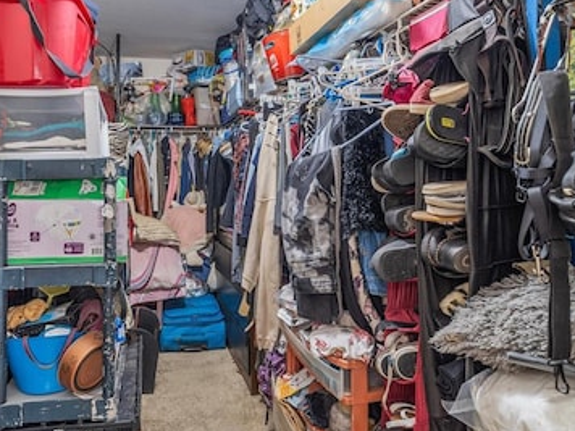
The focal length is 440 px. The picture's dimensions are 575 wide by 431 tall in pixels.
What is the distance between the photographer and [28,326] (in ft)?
4.87

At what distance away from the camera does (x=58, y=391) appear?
1.52 meters

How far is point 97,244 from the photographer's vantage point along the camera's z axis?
1.45m

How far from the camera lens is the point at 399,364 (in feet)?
4.44

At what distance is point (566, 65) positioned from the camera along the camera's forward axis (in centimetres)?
90

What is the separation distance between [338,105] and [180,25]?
233 centimetres

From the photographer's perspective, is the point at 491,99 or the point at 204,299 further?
the point at 204,299

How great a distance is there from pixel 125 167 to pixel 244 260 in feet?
3.76

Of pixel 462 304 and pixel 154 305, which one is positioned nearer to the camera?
pixel 462 304

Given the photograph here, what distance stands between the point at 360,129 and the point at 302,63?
23.2 inches

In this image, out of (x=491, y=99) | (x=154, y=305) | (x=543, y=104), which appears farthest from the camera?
(x=154, y=305)

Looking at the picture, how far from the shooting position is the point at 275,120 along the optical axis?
2.28 metres

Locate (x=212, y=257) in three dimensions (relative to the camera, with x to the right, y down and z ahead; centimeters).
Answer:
(-63, 34, 353)

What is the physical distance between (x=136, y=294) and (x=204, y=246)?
68 cm

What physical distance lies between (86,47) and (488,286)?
1414 mm

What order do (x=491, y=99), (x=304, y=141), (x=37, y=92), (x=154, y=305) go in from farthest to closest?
1. (x=154, y=305)
2. (x=304, y=141)
3. (x=37, y=92)
4. (x=491, y=99)

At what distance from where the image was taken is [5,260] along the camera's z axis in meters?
1.36

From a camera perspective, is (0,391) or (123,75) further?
(123,75)

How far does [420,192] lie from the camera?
120cm

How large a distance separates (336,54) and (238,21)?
1.73 meters

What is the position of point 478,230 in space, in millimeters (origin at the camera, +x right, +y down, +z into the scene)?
(408, 27, 1069)

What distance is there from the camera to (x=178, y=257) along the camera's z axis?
10.5 feet

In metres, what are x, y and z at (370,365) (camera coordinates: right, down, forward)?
(0.24, 0.47, 1.48)
